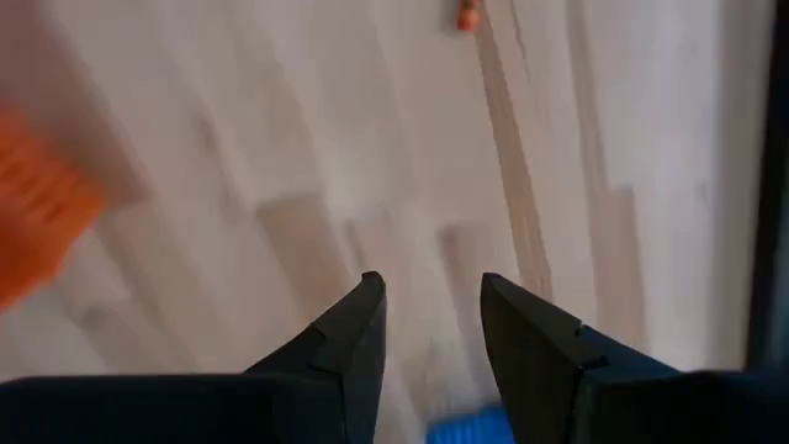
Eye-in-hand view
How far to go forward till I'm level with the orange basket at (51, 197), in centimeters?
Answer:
around 7.1 cm
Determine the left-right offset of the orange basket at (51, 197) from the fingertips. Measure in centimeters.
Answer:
16.6 cm left
